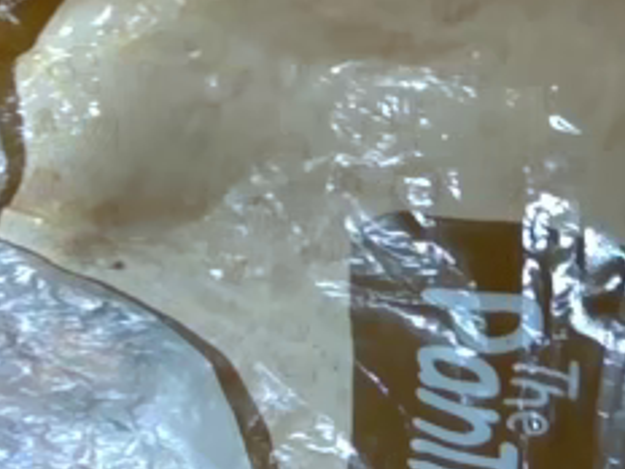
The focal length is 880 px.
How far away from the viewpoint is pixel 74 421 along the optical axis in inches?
5.36

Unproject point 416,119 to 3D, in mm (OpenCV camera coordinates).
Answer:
(12, -14, 102)

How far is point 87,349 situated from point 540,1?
80mm

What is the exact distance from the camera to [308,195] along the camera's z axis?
0.110 meters

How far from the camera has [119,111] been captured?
11.6cm

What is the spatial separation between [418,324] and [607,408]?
24 mm

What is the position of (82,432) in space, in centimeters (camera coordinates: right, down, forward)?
(-3.5, 3.0, 13.7)

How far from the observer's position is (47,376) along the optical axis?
0.441 ft

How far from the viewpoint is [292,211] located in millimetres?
111

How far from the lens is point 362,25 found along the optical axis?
103 mm

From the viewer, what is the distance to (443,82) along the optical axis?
10.0cm

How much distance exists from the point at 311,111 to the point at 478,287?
0.096ft

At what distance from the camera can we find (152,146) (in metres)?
0.115

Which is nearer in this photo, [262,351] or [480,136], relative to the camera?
[480,136]

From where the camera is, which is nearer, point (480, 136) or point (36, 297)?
point (480, 136)

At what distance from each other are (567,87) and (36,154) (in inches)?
2.85

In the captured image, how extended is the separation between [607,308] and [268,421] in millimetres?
50

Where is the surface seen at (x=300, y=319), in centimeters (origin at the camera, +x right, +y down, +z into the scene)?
(-0.1, 1.1, 11.6)

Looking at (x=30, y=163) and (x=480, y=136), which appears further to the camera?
(x=30, y=163)

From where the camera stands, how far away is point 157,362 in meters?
0.127

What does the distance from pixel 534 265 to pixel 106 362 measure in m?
0.064
